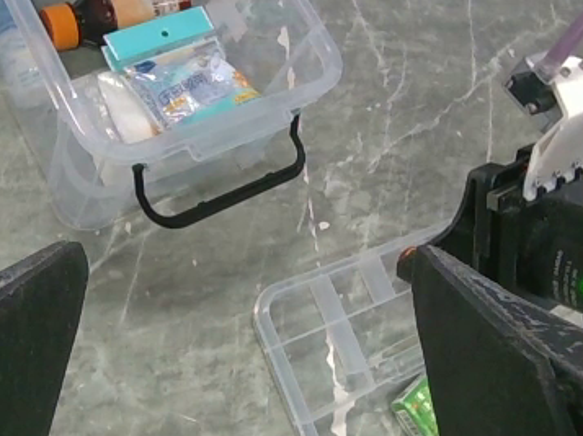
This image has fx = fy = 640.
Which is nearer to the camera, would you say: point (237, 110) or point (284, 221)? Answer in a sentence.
In this photo, of point (237, 110) and point (284, 221), the one closer to the camera is point (237, 110).

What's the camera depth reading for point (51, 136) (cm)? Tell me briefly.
Looking through the camera, point (51, 136) is about 37.0 cm away.

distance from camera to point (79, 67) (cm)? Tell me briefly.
The camera is separated from point (79, 67) by 43.2 cm.

